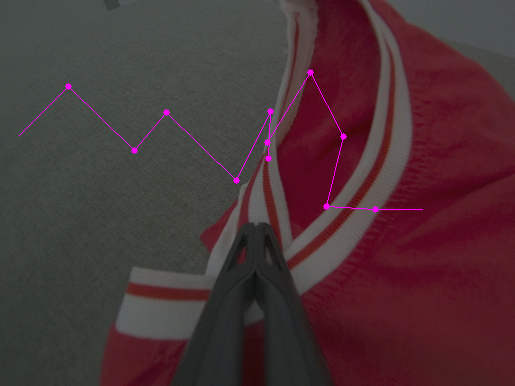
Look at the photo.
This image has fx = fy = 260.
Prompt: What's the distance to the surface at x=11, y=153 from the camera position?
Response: 0.200 meters.

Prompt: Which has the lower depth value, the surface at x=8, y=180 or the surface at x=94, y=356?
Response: The surface at x=94, y=356.

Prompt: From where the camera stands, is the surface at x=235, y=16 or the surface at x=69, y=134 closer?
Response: The surface at x=69, y=134.

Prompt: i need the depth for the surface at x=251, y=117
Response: 0.187 meters.

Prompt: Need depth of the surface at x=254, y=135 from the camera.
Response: 0.177 meters.

